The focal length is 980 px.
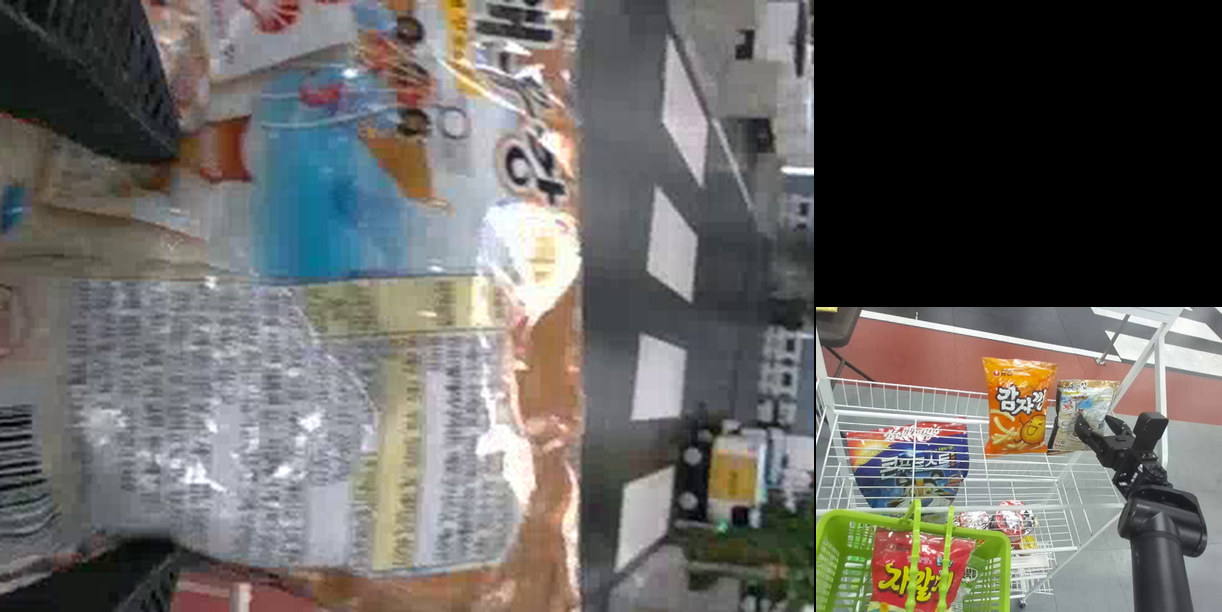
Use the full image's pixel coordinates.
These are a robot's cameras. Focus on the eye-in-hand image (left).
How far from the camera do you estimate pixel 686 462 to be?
6555 millimetres

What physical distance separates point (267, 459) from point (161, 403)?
0.021 meters

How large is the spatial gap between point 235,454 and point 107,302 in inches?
1.37

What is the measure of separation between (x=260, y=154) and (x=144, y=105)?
0.029 meters

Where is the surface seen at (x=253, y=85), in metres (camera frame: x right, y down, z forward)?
(-0.029, -0.042, 0.194)

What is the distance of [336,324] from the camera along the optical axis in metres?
0.182

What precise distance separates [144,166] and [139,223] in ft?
0.036

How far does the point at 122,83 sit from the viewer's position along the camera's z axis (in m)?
0.157

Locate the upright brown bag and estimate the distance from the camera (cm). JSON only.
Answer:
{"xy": [356, 430], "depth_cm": 17.9}

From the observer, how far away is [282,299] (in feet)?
0.597

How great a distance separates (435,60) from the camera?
0.637 feet

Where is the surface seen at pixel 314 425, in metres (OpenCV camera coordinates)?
(-0.016, 0.022, 0.177)

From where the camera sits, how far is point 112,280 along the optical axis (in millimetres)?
179

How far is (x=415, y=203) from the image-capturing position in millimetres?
189

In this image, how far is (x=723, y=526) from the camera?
6482 mm
